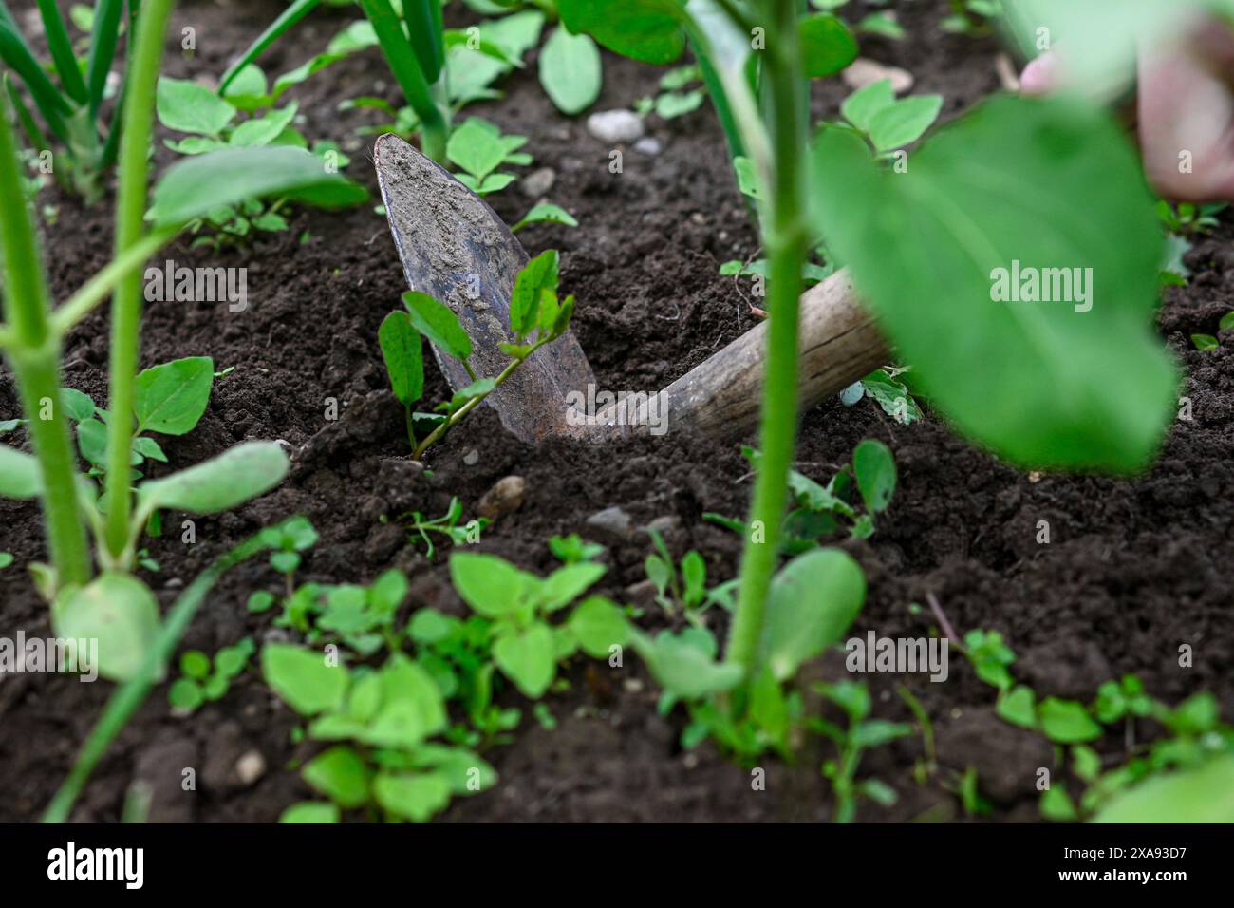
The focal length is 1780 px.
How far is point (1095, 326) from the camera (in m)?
0.488
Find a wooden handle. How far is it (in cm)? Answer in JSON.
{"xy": [743, 369], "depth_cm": 70.2}
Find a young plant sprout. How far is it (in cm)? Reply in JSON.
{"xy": [457, 344], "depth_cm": 69.3}
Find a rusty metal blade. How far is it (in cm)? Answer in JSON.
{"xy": [474, 287], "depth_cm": 75.8}
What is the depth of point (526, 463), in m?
0.701
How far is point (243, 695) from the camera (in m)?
0.585
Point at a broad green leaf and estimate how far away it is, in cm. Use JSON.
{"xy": [991, 235], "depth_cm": 49.5}
